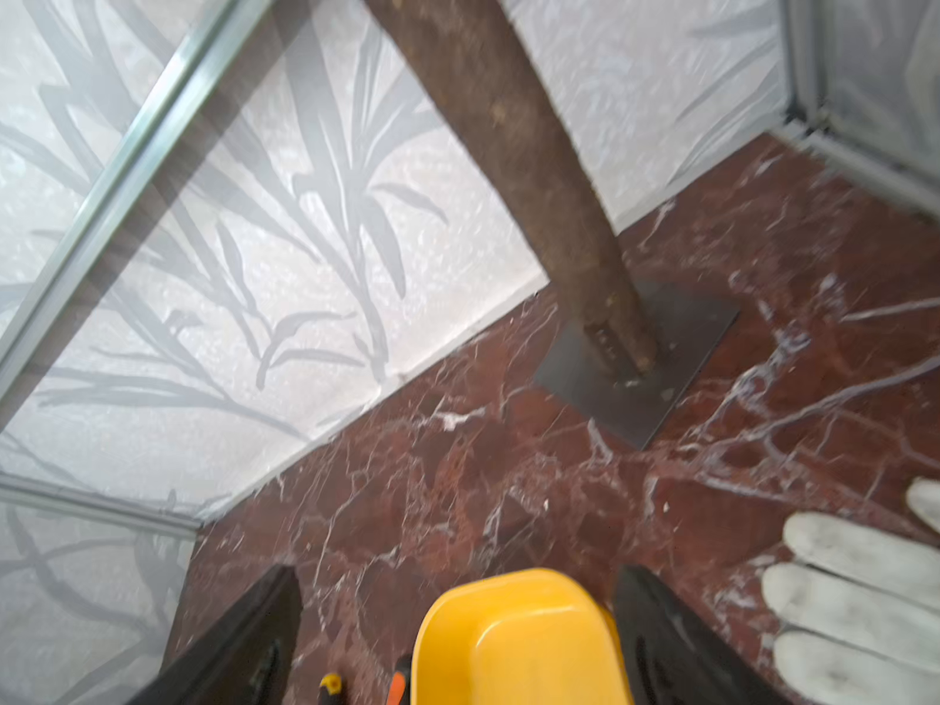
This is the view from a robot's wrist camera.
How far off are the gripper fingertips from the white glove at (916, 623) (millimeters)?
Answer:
Close to 279 mm.
